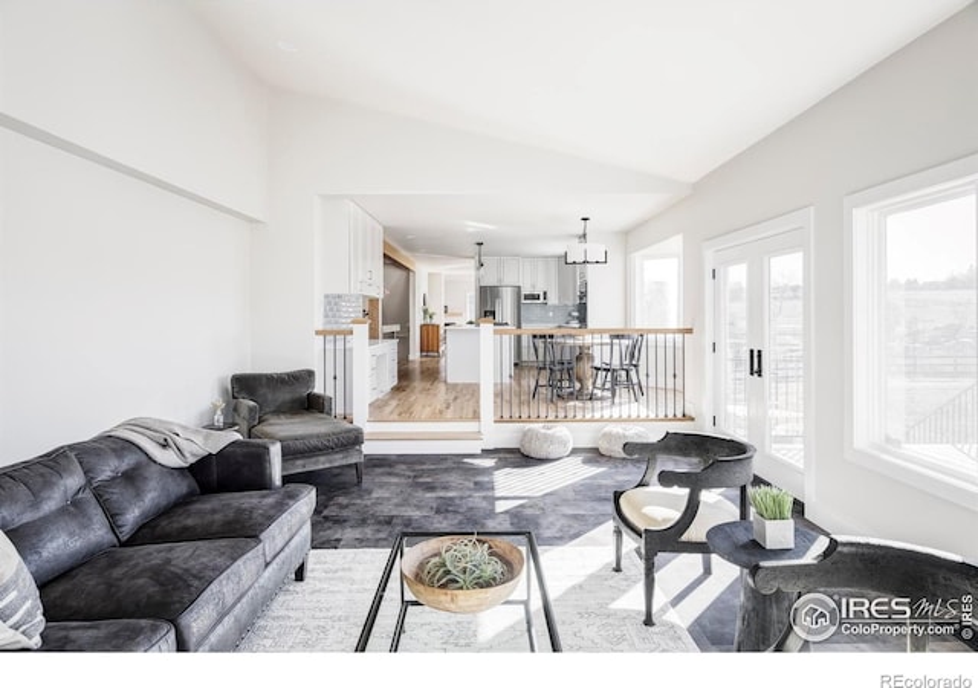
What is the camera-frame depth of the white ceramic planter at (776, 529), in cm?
182.7
